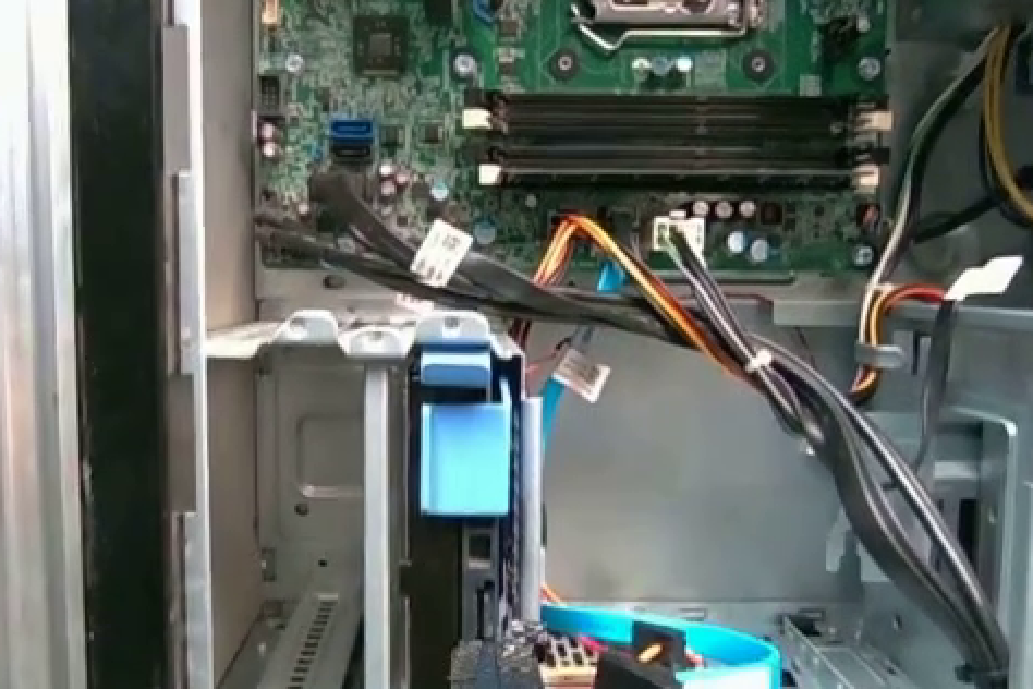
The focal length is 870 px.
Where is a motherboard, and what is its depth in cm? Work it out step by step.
Position in the image: (537, 14)
Opposite edges: (260, 44), (888, 44)
Apparent size = 888 - 260 = 628 px
Real size ≈ 24.4 cm
Distance from the camera = focal length · real size / apparent size = 870 · 24.4 / 628 = 33.8 cm
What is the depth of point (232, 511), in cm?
31.2
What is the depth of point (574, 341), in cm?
30.2
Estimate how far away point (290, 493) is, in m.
0.360
